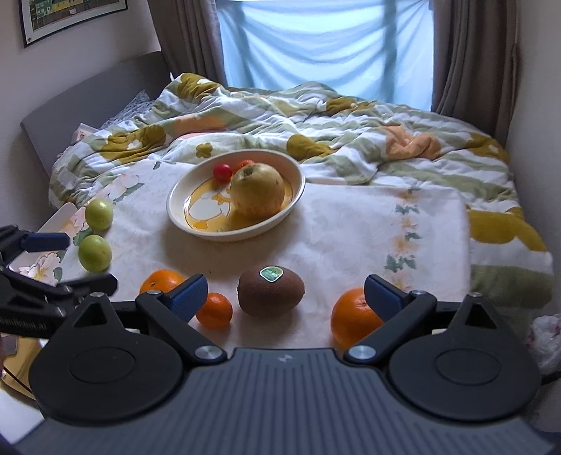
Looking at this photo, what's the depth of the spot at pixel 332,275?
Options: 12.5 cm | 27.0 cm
27.0 cm

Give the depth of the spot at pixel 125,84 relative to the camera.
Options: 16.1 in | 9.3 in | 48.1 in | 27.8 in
48.1 in

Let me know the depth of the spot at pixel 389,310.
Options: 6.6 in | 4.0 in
4.0 in

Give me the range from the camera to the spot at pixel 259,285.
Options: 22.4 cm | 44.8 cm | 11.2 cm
22.4 cm

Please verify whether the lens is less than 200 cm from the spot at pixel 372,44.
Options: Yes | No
Yes

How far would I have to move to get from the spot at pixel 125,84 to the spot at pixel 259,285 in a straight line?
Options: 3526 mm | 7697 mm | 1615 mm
1615 mm

